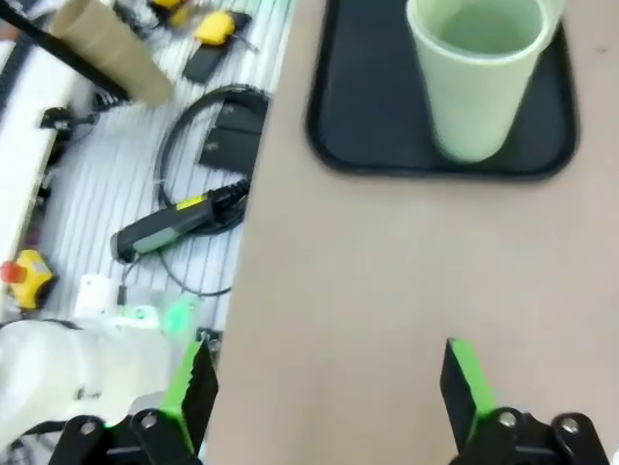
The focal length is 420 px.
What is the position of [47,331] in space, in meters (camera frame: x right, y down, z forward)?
(-0.274, 0.103, 0.371)

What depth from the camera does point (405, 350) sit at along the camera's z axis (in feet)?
1.098

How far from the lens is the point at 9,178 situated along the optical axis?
2.300 feet

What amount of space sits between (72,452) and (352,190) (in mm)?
332

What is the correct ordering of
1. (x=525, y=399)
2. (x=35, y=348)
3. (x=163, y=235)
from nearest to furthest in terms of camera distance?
(x=525, y=399) → (x=35, y=348) → (x=163, y=235)

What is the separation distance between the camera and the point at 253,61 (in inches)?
25.50

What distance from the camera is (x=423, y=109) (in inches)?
14.97

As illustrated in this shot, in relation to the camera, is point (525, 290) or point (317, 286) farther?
point (317, 286)

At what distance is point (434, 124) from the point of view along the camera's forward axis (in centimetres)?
34.5

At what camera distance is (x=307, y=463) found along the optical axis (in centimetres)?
33.2

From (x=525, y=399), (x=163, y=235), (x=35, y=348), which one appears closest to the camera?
(x=525, y=399)

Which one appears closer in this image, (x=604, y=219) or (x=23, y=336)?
(x=604, y=219)

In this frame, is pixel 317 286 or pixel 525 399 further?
pixel 317 286

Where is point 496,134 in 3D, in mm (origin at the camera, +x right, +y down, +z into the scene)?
(148, -78, 305)

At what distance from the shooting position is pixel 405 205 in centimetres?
36.5

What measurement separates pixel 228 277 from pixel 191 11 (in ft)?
1.744

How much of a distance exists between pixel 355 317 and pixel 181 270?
32.8 cm

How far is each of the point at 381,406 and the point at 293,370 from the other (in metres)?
0.084

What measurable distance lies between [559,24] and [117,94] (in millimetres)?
607

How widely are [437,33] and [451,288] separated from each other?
204 millimetres

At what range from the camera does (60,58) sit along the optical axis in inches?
18.74

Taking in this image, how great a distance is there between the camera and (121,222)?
0.648 m

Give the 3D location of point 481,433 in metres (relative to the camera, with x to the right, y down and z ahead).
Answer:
(0.041, 0.048, 0.086)
